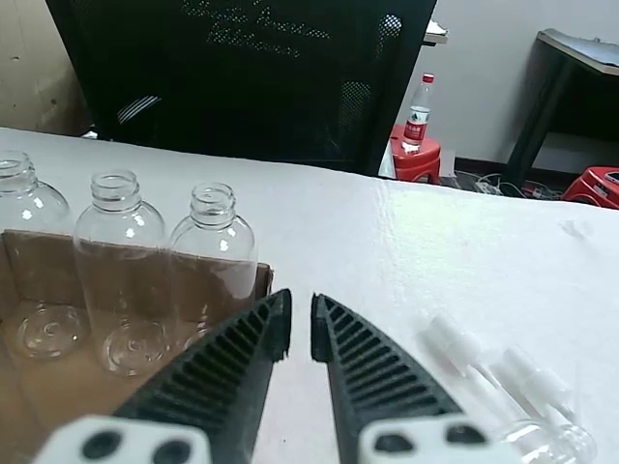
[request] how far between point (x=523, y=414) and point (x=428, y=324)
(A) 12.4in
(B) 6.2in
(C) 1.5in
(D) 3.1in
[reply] D
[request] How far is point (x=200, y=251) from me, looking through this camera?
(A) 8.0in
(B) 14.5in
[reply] A
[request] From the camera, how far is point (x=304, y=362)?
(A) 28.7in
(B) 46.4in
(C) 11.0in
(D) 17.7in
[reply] C
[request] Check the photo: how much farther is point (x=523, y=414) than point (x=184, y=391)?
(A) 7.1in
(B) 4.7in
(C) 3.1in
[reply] A
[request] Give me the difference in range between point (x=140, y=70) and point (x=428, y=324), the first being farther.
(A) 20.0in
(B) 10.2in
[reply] B
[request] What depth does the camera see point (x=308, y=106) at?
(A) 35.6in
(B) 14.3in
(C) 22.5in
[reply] C
